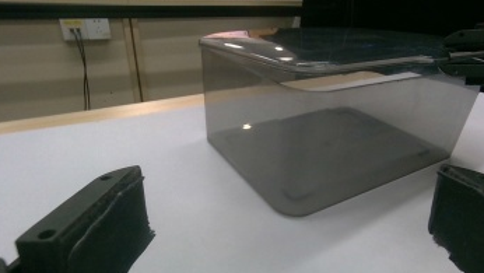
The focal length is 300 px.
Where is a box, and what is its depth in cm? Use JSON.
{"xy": [337, 111], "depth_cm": 19.2}
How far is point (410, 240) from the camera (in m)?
0.21
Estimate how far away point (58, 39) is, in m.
1.16
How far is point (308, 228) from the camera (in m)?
0.22
